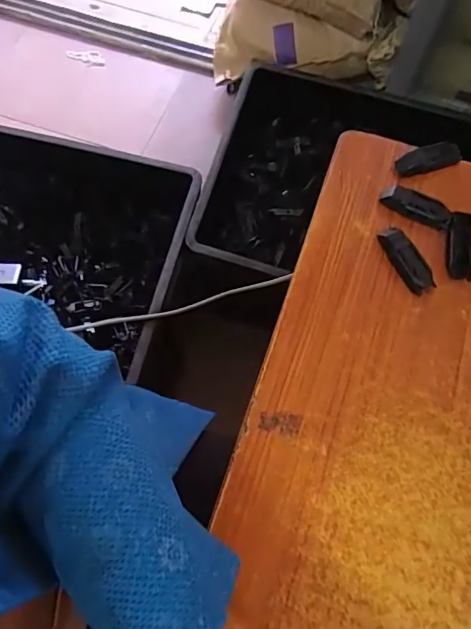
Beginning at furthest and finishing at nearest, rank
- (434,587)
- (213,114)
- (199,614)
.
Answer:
(213,114), (434,587), (199,614)

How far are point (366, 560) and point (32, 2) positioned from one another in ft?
5.273

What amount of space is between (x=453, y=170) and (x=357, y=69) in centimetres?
83.9

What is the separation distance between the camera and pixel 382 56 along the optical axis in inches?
41.89

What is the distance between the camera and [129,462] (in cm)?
25.3

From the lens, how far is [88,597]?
0.751ft

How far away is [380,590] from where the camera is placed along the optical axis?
0.310 meters

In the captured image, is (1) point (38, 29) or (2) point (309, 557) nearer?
(2) point (309, 557)

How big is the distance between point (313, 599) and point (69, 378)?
0.751 ft

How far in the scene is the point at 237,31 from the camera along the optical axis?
44.45 inches

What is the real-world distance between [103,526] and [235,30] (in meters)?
1.205

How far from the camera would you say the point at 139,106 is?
4.176ft

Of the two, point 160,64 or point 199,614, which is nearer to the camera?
point 199,614

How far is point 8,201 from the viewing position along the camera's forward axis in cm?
87.0

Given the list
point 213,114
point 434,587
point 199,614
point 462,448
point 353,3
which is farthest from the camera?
point 213,114

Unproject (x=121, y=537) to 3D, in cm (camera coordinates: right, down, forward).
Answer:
(-5.8, 11.5, 23.1)

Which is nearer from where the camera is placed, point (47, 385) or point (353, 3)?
point (47, 385)

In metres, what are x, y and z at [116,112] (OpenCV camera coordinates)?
(-0.325, -0.553, 1.280)

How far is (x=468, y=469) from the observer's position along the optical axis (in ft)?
1.108

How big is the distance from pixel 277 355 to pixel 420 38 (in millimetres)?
1007

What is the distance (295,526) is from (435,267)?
0.252m

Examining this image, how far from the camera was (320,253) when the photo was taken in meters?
0.407

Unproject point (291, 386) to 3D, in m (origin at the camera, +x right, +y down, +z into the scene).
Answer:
(0.047, 0.060, 0.365)
